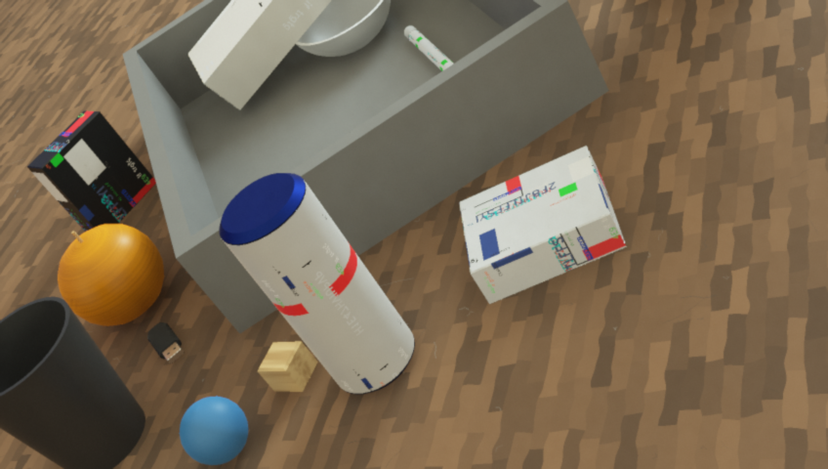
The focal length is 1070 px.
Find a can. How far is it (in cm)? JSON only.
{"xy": [317, 281], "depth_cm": 56.5}
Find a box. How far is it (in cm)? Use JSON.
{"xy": [93, 172], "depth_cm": 91.2}
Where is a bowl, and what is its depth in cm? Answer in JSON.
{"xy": [342, 21], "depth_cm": 99.2}
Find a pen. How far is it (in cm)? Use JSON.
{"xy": [428, 48], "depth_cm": 86.7}
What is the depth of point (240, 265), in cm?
70.1
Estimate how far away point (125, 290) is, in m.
0.764
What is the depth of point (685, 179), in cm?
62.5
